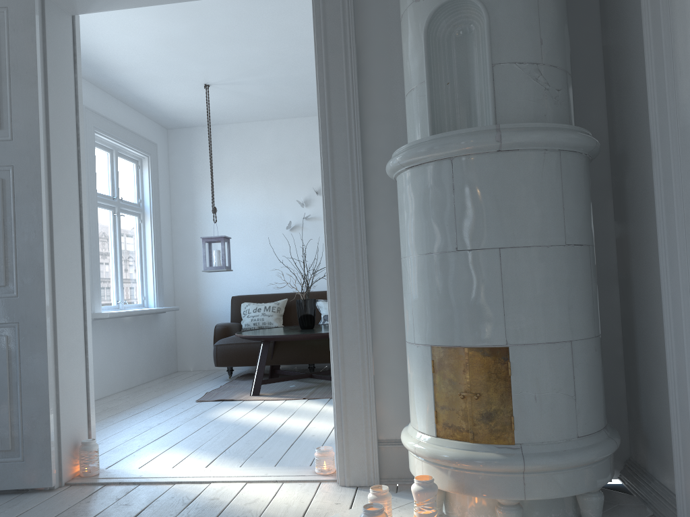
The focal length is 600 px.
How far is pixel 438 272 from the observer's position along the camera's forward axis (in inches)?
79.8

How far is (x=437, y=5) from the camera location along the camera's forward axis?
2.08 meters

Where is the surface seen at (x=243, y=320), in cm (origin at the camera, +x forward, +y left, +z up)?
(631, 107, -54)

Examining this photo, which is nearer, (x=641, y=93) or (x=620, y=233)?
(x=641, y=93)

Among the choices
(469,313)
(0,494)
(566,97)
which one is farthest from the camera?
(0,494)

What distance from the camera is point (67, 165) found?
9.65 feet

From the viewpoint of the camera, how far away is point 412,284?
2.15 meters

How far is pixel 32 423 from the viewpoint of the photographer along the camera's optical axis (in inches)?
106

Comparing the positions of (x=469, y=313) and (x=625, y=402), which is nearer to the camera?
(x=469, y=313)

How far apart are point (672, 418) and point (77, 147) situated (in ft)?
9.52

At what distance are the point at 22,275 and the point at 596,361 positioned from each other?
243 centimetres

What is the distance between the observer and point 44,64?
2.83 m

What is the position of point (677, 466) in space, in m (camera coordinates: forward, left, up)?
(1.83, -1.02, -0.61)

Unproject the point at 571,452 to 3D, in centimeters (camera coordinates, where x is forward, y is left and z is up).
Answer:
(189, -72, -58)

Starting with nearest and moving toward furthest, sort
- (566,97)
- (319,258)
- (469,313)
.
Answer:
1. (469,313)
2. (566,97)
3. (319,258)

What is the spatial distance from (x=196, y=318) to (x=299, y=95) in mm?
2759

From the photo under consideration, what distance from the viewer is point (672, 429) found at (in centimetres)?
185

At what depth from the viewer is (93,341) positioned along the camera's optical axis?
17.0 ft

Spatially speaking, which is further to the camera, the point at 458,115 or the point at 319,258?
the point at 319,258

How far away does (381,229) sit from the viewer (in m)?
2.61

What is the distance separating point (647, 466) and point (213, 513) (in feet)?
5.47

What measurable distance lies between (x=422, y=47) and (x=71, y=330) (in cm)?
209

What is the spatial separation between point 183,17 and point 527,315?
11.3ft
